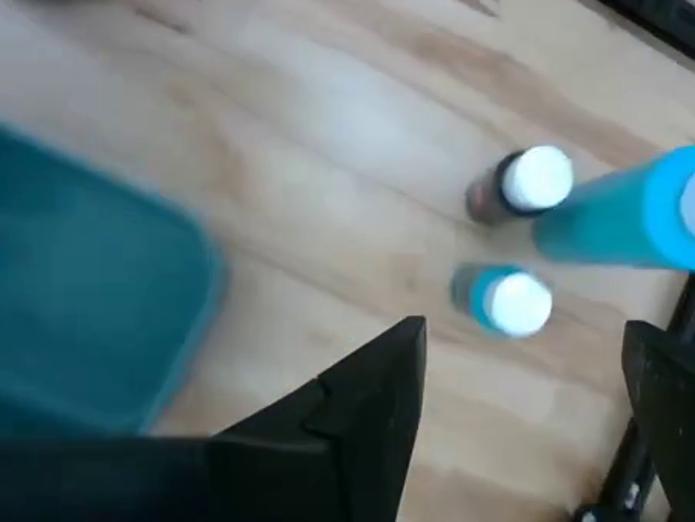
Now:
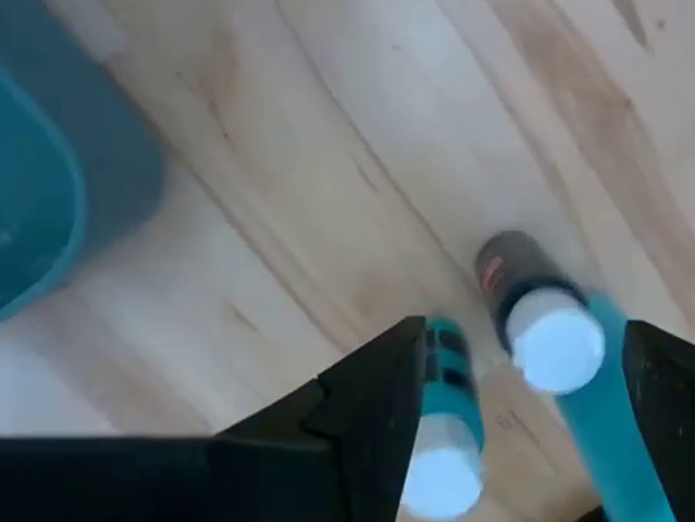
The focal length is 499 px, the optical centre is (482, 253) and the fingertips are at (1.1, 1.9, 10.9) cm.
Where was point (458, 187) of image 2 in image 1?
[427, 165]
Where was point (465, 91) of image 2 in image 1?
[394, 99]
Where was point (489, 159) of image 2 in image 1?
[437, 138]
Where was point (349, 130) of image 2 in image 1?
[333, 163]
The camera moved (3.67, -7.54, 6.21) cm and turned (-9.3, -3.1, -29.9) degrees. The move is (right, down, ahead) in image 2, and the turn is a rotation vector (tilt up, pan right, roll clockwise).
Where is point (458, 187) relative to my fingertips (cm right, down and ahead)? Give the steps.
Match in image 1: (427, 165)
Lens distortion: small
Without the rotation = (427, 165) rotated by (9.3, 3.1, 29.9) degrees = (526, 72)
Shift in y = 72 − 187 = -115 px
Pixels from centre = 72 − 253 = -181 px
Depth = (focal length × move down − pixels from centre × move ahead) ÷ shift = (499 × (-7.54) − (-181) × 6.21) ÷ (-115) = (-3762.46 − (-1124.01)) ÷ (-115) = -2638.45 ÷ (-115) = 22.9 cm
Right of the camera = (x − centre x) × depth ÷ focal length = (458 − 482) × 22.9 ÷ 499 = -1.1 cm
Down from the camera = (y − centre y) × depth ÷ focal length = (187 − 253) × 22.9 ÷ 499 = -3.0 cm
Offset = (right, down, depth) − fingertips = (-1.1, -3.0, 22.9) − (1.1, 1.9, 10.9) = (-2.2, -4.9, 12.0) cm
Between the fingers? no
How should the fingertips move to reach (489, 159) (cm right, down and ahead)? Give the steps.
Match in image 1: (437, 138)
Lens distortion: small
Without the rotation = (437, 138) rotated by (9.3, 3.1, 29.9) degrees = (549, 52)
Shift in y = 52 − 159 = -107 px
Pixels from centre = 52 − 253 = -201 px
Depth = (focal length × move down − pixels from centre × move ahead) ÷ shift = (499 × (-7.54) − (-201) × 6.21) ÷ (-107) = (-3762.46 − (-1248.21)) ÷ (-107) = -2514.25 ÷ (-107) = 23.5 cm
Right of the camera = (x − centre x) × depth ÷ focal length = (489 − 482) × 23.5 ÷ 499 = 0.3 cm
Down from the camera = (y − centre y) × depth ÷ focal length = (159 − 253) × 23.5 ÷ 499 = -4.4 cm
Offset = (right, down, depth) − fingertips = (0.3, -4.4, 23.5) − (1.1, 1.9, 10.9) = (-0.8, -6.3, 12.6) cm
Between the fingers? no
